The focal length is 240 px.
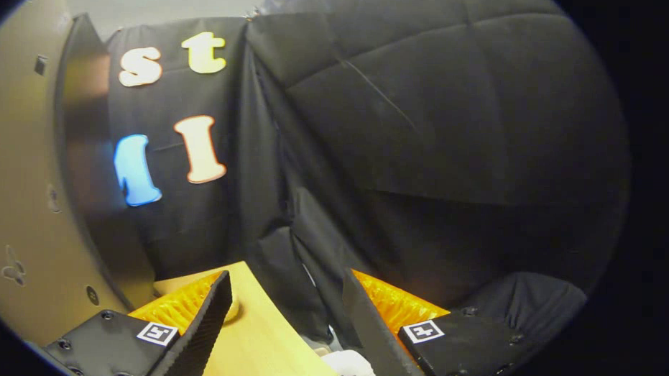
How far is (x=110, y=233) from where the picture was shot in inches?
10.23

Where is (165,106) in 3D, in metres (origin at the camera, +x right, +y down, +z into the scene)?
(-0.562, -0.322, 0.574)

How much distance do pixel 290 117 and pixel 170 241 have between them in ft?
2.090

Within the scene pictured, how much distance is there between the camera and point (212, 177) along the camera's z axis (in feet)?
2.370

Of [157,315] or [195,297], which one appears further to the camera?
[195,297]

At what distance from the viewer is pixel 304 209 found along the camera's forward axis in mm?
761

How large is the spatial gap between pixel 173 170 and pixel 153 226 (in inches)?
9.32

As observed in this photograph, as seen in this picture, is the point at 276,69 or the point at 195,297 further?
the point at 276,69

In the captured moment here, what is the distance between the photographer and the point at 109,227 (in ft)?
0.861

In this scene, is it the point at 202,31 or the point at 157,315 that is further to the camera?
the point at 202,31

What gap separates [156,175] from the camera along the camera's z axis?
1.898 ft

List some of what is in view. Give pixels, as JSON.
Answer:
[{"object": "door", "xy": [19, 201]}]

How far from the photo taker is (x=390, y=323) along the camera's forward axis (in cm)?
8.6

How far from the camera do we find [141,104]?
510 mm

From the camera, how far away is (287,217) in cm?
82.8

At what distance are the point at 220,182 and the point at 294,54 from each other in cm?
55.7

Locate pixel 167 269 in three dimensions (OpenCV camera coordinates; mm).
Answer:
(-578, 348, 609)

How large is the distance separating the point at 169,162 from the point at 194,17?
739mm
